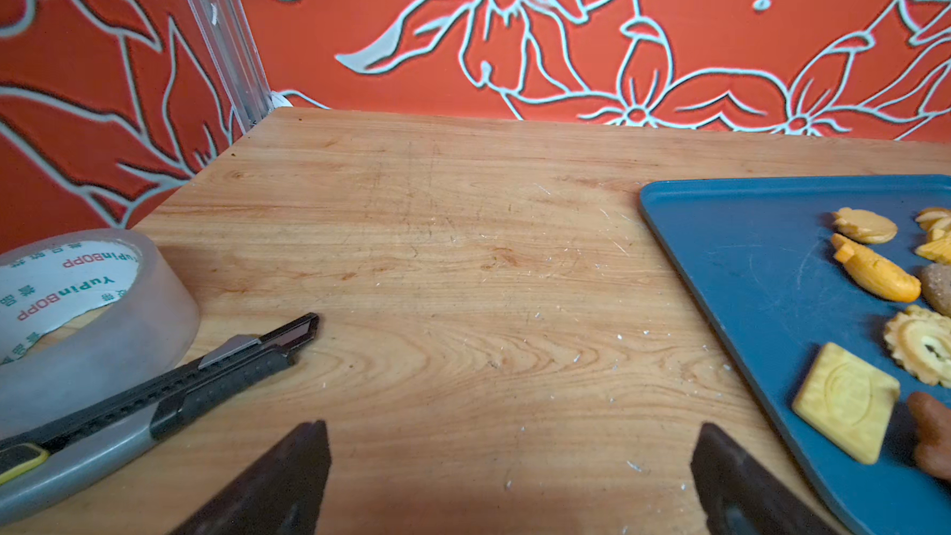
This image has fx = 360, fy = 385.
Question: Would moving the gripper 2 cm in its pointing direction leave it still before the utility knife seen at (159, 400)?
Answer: yes

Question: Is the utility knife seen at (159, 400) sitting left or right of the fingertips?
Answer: I'd say left.

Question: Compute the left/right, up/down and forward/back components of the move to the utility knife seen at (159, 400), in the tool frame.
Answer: The gripper should go 16.6 cm left, 5.3 cm down and 5.6 cm forward.

